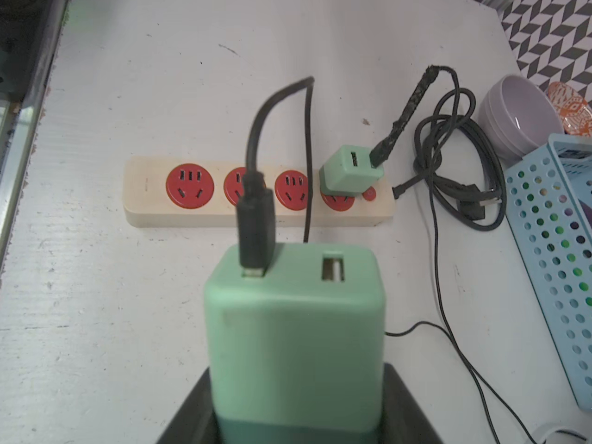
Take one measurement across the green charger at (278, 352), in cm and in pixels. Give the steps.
Physical span ~ 3.8 cm
Opposite edges: (207, 350), (383, 355)
Span in pixels = sqrt((383 - 207)**2 + (355 - 350)**2) = 176 px
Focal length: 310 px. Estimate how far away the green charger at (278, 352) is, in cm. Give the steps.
Depth = focal length * physical span / span in pixels = 310 * 3.8 / 176 = 6.7 cm
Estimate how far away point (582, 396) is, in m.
0.331
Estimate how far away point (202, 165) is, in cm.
26.3
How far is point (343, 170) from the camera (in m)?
0.267
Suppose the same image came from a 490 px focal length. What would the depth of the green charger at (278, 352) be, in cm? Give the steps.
Depth = focal length * physical span / span in pixels = 490 * 3.8 / 176 = 10.6 cm
